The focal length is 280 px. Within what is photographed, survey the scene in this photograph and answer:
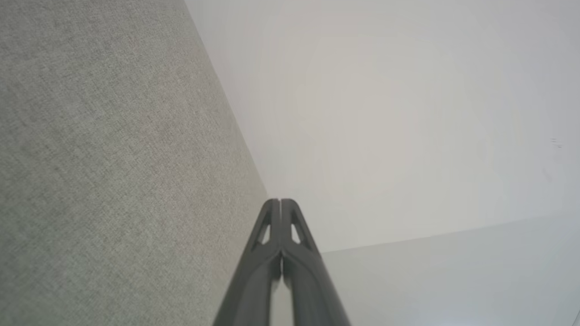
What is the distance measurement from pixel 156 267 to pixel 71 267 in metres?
0.06

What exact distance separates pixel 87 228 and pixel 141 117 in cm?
9.3

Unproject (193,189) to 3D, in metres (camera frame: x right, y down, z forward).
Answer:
(-0.086, 0.024, 0.248)

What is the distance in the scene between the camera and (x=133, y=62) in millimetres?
216

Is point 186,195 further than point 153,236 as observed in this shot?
Yes

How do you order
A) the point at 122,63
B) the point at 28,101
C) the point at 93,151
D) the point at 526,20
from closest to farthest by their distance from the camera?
1. the point at 28,101
2. the point at 93,151
3. the point at 122,63
4. the point at 526,20

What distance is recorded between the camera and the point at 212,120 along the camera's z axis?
327mm

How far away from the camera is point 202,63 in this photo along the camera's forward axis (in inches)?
13.96

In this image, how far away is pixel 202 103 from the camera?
1.024 ft

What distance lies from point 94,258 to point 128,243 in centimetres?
2.4

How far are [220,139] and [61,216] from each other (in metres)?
0.21

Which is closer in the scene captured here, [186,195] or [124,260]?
[124,260]

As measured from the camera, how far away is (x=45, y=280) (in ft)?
0.39

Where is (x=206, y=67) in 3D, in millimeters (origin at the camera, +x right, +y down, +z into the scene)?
(-107, -123, 363)

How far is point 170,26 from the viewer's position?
29.4 centimetres

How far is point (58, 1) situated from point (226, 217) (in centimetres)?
21.6

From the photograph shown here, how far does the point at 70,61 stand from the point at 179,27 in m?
0.18

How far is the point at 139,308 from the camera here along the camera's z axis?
0.16 meters

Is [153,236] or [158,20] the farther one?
[158,20]

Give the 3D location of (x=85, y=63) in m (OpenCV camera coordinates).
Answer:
(-0.128, -0.062, 0.171)

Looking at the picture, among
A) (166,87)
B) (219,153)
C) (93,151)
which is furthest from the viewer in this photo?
(219,153)

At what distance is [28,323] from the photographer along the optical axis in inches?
4.32

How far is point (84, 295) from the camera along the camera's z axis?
13.4 centimetres
